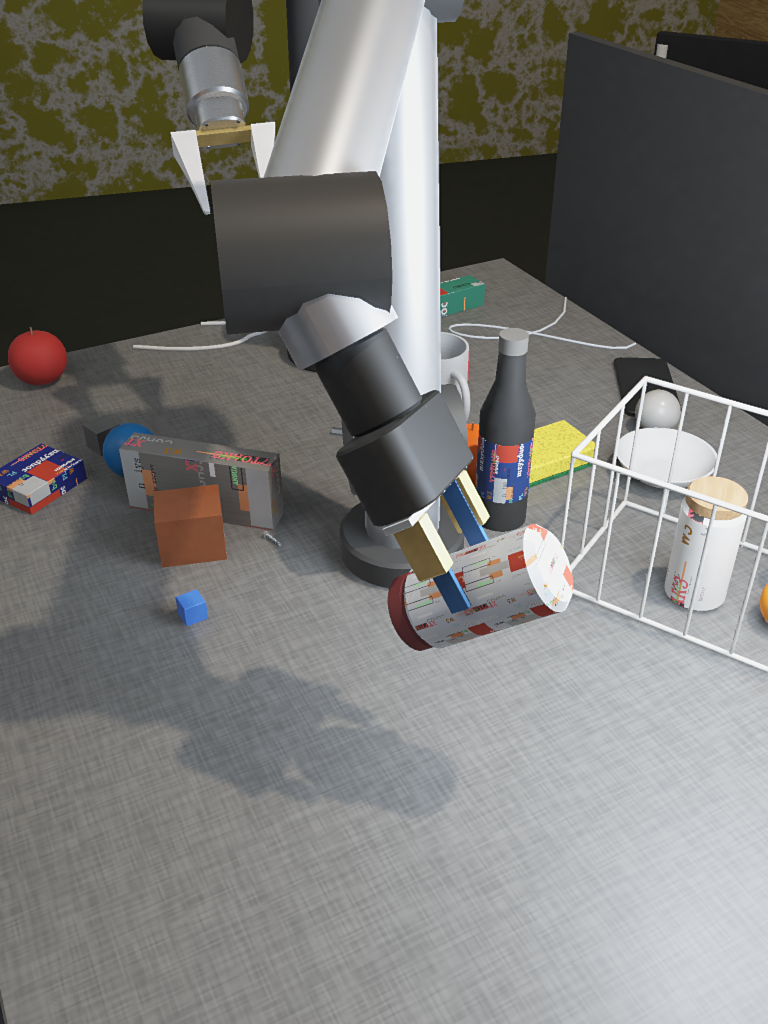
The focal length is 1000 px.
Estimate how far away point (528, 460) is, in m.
1.09
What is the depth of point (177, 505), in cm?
107.8
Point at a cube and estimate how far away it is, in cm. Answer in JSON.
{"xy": [98, 432], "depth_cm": 125.0}
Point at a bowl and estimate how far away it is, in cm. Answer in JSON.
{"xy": [660, 455], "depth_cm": 125.2}
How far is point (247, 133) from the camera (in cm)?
108.8
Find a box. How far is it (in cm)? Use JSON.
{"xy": [205, 466], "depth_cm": 111.1}
